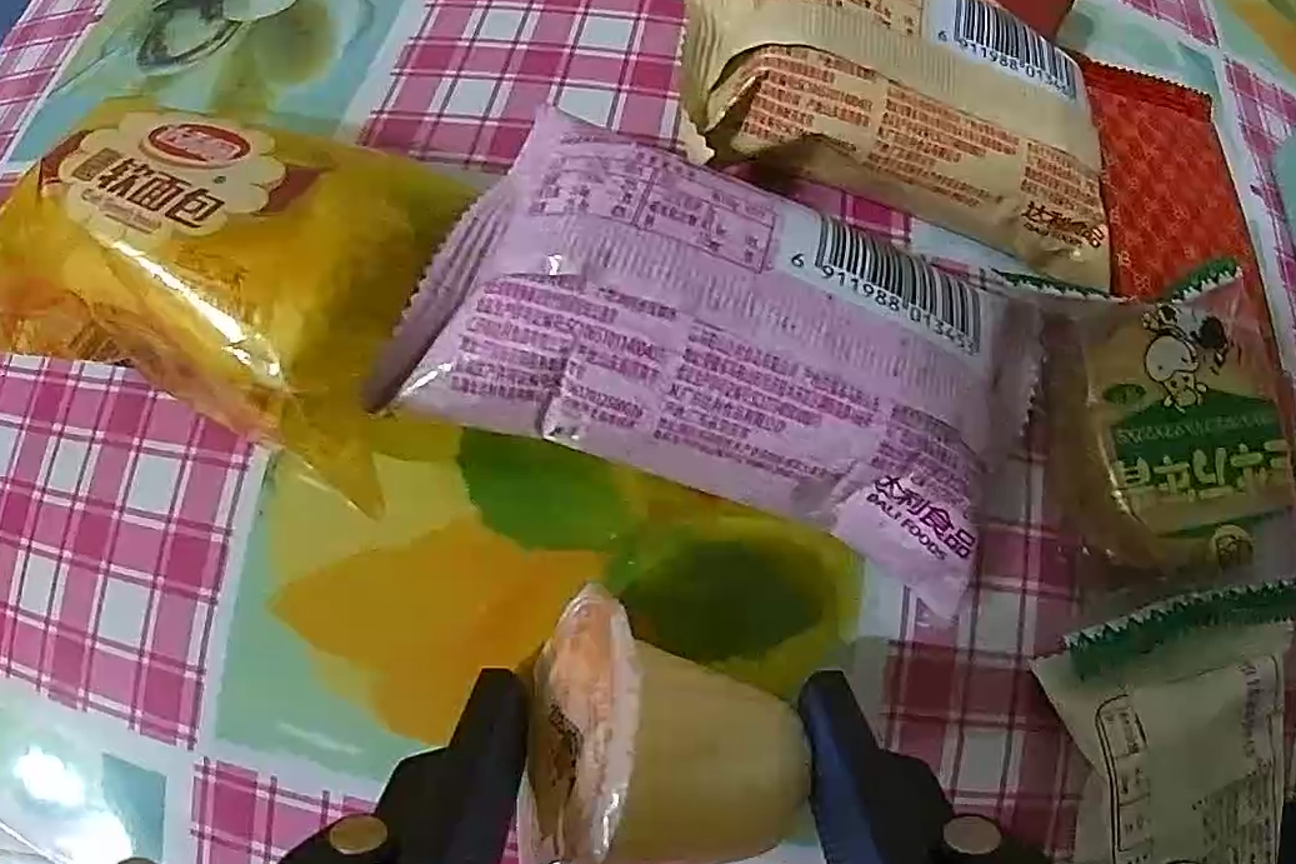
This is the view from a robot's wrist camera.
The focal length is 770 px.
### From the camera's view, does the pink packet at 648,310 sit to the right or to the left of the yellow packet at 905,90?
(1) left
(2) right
1

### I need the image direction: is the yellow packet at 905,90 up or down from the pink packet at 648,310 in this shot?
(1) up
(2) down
1

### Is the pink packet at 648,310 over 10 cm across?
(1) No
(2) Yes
1

